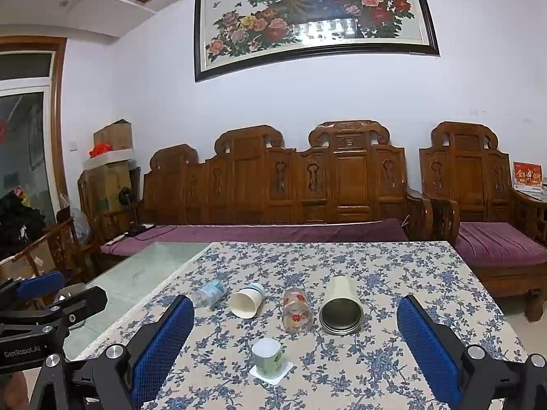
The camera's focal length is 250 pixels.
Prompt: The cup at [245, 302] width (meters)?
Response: 0.066 metres

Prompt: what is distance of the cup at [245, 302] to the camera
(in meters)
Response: Looks like 0.569 metres.

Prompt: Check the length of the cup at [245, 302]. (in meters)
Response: Around 0.094 metres, longest side.

